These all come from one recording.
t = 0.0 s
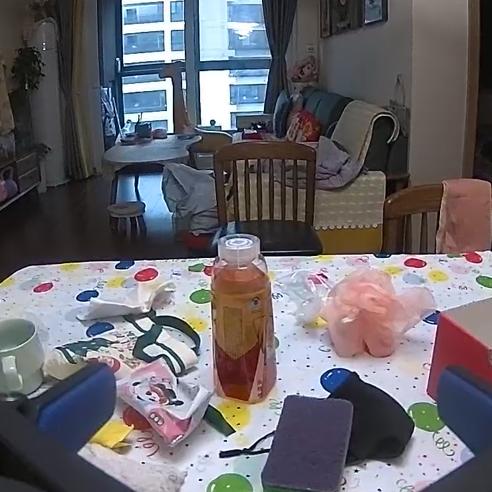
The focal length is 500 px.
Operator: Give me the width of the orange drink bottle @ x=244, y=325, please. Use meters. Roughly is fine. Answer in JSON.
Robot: {"result_m": 0.06}
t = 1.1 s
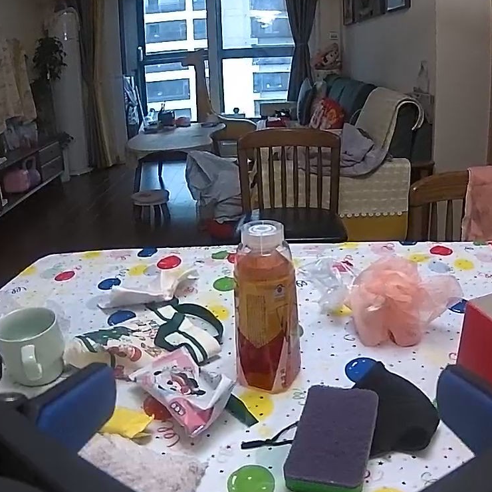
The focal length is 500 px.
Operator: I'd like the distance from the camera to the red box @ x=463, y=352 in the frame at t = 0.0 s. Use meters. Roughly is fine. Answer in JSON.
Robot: {"result_m": 0.47}
